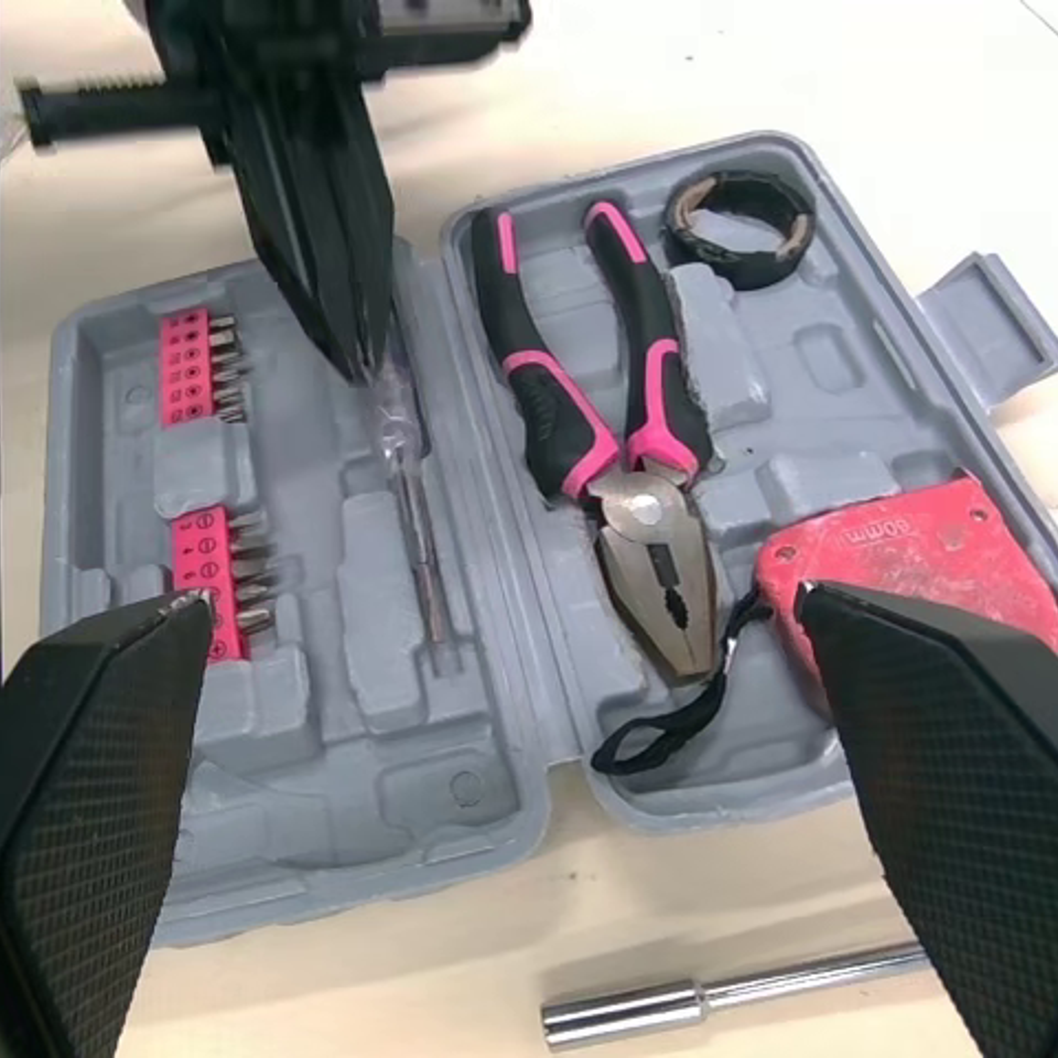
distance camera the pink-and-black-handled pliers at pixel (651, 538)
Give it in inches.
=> 8.3 inches
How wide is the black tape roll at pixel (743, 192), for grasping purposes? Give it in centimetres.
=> 4.3 centimetres
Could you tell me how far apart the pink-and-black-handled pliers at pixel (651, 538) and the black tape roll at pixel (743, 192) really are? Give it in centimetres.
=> 13.0 centimetres
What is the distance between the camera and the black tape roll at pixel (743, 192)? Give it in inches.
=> 10.6 inches
